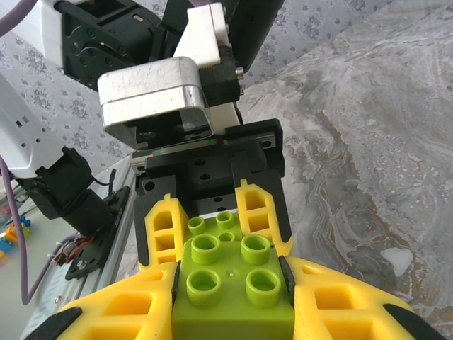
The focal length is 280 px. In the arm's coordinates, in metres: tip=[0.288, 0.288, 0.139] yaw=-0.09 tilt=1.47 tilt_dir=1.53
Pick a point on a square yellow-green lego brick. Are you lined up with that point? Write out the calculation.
Square yellow-green lego brick: at (233, 287)
Where the gripper would land if lowered straight down: (230, 274)
Offset right in the picture: about 0.006 m
Offset up in the picture: about -0.013 m
Picture right, in the arm's axes = (cos(yaw), sin(yaw)) = (cos(-0.09), sin(-0.09)) = (0.996, -0.090)
Picture up, in the arm's axes = (-sin(yaw), cos(yaw)) = (0.090, 0.996)
Move = offset right * picture right + offset up * picture up = 0.006 * (0.996, -0.090) + (-0.013) * (0.090, 0.996) = (0.005, -0.013) m
Goal = tip + move = (0.288, 0.288) + (0.005, -0.013) = (0.293, 0.275) m
Distance to move = sqrt(0.005^2 + (-0.013)^2) = 0.014 m
Lined up (within 0.02 m)? 0.014 < 0.02, so yes
